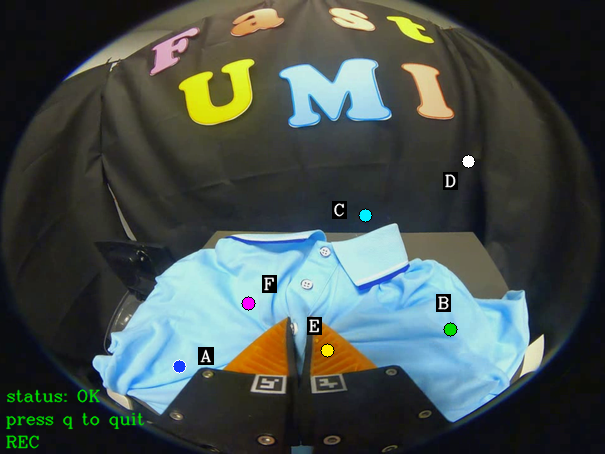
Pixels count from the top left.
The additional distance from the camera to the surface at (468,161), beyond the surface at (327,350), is 46.6 cm.
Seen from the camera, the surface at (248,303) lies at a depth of 15.7 cm.
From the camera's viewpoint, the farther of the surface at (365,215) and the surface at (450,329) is the surface at (365,215).
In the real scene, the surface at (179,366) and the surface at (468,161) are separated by 95.7 cm, point to point.
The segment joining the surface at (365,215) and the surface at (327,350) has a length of 74.9 cm.
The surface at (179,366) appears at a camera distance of 9.6 cm.
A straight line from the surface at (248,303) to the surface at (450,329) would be 16.4 cm long.
